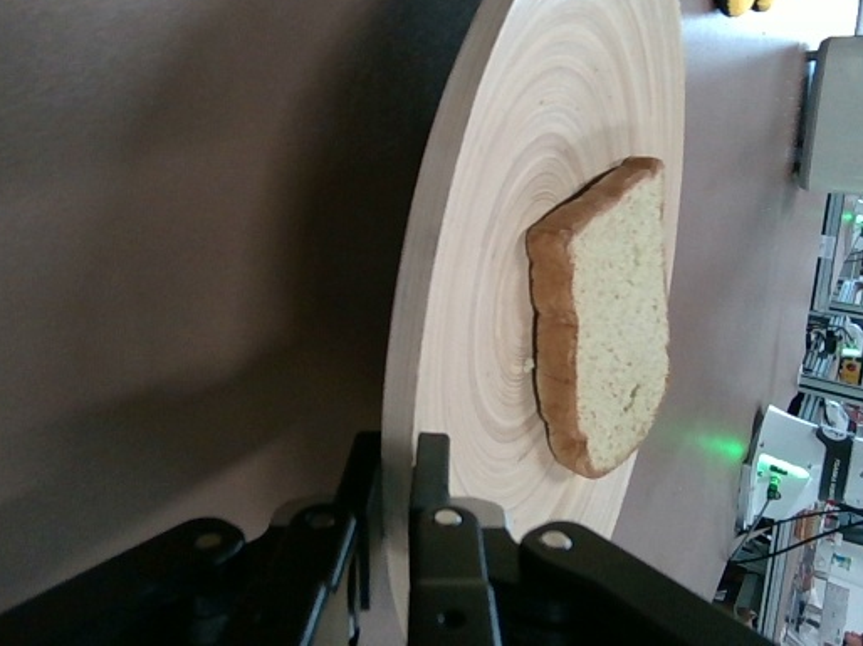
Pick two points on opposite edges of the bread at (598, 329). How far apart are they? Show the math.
True size ≈ 14.4 cm
Edge pixels: (594, 178), (603, 474)
Size in pixels = √((603 − 594)² + (474 − 178)²) = 296 px
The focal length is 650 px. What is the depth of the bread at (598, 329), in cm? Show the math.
Depth = focal length × true size / size in pixels = 650 × 14.4 / 296 = 31.6 cm
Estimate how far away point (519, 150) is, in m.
0.250
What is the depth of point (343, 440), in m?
0.224
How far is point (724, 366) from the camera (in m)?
0.798
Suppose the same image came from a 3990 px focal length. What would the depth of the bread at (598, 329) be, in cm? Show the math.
Depth = focal length × true size / size in pixels = 3990 × 14.4 / 296 = 194.1 cm
